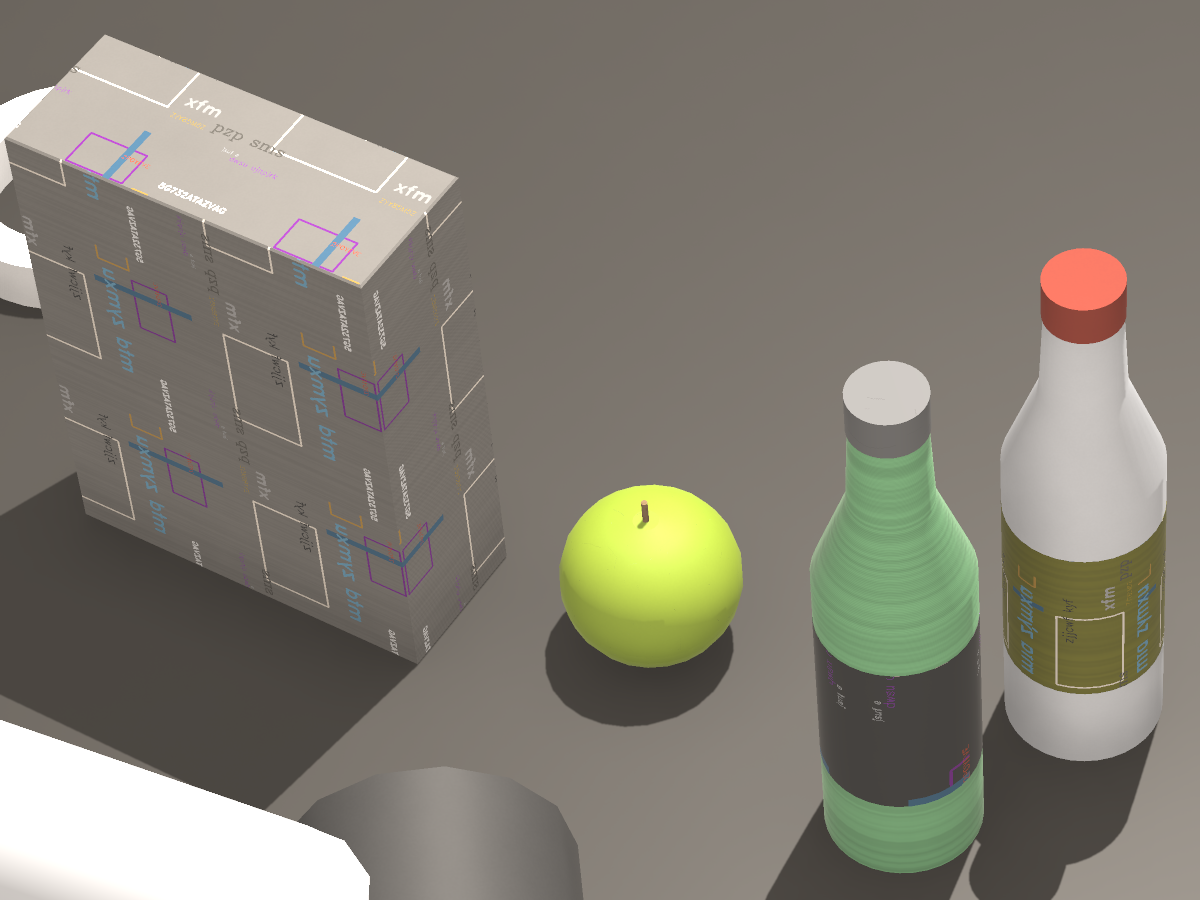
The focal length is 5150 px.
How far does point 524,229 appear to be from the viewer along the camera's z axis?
214.9 centimetres

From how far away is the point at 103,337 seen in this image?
1.959 metres

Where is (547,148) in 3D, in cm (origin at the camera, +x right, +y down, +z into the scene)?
(-2.2, -12.8, 218.0)

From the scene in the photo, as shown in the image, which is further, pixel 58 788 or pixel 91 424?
pixel 91 424

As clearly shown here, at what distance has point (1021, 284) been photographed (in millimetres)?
2108

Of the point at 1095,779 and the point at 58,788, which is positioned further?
the point at 1095,779

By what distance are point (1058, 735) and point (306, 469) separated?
0.300 meters

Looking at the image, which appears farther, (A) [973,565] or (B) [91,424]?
(B) [91,424]

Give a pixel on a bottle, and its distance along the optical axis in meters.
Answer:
(1083,529), 1.842 meters

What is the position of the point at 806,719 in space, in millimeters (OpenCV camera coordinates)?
(79, 103, 1963)

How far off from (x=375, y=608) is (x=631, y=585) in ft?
0.353

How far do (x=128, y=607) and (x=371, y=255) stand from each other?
244 mm

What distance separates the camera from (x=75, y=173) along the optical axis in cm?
189.1

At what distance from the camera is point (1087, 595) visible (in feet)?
6.130

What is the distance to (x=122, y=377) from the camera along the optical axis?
1.971 metres

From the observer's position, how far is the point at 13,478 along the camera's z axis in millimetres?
2075

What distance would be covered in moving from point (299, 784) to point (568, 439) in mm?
199

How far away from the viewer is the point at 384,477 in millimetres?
1915
